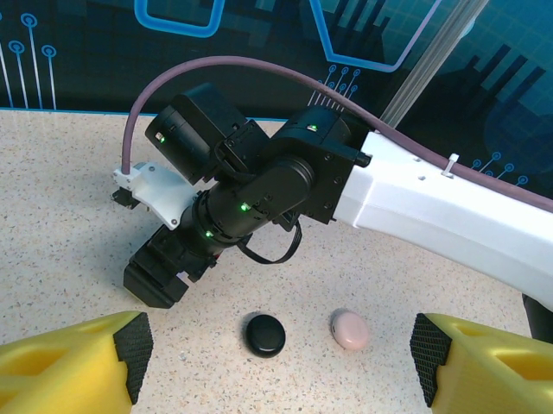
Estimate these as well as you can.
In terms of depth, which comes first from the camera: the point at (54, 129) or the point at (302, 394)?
The point at (302, 394) is in front.
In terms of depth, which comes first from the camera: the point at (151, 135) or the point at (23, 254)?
The point at (151, 135) is in front.
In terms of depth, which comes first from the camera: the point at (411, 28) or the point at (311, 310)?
The point at (311, 310) is in front.
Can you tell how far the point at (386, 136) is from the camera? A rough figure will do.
Somewhere near 244 millimetres.
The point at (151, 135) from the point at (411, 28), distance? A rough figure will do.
698 millimetres or so.
